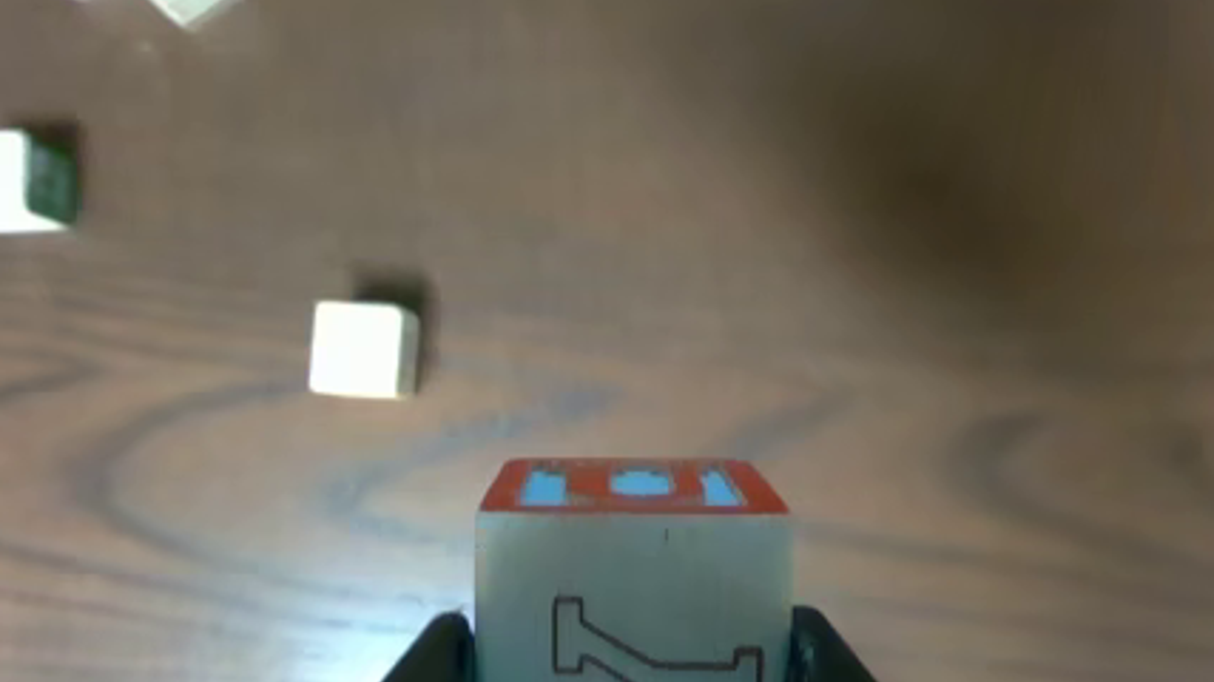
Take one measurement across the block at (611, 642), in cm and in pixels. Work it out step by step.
Physical size ≈ 2.9 cm
Opposite edges: (476, 639), (786, 646)
Size in pixels = √((786 − 476)² + (646 − 639)²) = 310 px
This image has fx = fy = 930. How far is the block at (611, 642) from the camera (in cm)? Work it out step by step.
Depth = focal length × physical size / size in pixels = 930 × 2.9 / 310 = 8.7 cm
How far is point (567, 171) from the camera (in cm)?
35.2
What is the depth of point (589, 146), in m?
0.353
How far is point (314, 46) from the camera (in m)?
0.359
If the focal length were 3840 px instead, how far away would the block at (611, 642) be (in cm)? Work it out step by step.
Depth = focal length × physical size / size in pixels = 3840 × 2.9 / 310 = 35.9 cm
